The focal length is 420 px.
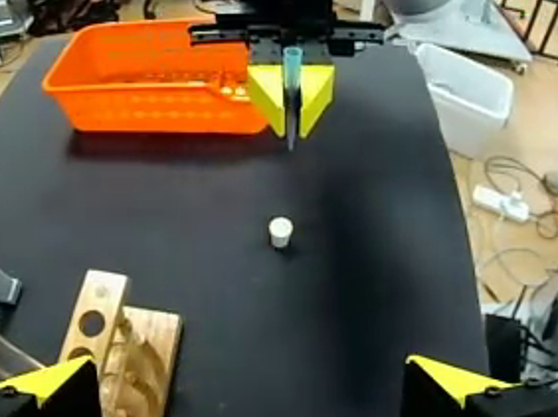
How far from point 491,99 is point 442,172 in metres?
1.278

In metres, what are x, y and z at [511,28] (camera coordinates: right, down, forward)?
(1.497, -1.135, 2.204)

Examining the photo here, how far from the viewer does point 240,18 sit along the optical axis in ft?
0.872

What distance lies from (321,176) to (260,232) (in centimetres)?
10.3

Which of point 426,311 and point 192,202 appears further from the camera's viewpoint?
point 192,202

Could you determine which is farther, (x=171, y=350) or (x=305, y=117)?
(x=171, y=350)

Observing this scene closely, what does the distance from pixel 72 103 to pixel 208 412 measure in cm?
39.1

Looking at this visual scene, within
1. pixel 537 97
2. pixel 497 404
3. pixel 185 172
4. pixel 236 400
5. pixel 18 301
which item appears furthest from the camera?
pixel 537 97

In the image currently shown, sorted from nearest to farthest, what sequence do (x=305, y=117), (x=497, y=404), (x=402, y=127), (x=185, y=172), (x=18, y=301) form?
(x=497, y=404) → (x=305, y=117) → (x=18, y=301) → (x=185, y=172) → (x=402, y=127)

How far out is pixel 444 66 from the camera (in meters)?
1.561

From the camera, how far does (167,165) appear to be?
1.596ft

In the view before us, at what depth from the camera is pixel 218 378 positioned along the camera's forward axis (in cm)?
34.6

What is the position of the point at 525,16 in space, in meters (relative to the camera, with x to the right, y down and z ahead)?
(1.828, -1.392, 2.462)

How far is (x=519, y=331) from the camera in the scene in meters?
1.004

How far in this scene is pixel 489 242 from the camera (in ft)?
4.382

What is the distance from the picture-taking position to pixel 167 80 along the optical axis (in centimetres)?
57.8

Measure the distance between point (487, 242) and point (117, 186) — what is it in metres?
1.271

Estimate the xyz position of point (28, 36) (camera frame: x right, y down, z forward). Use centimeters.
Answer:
(-154.0, -108.7, 212.3)

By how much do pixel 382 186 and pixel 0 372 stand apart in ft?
1.381

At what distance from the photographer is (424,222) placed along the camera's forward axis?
1.476ft

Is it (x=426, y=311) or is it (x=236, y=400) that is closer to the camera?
(x=236, y=400)

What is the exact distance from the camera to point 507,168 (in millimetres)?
1548

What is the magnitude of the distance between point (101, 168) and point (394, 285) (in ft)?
1.191
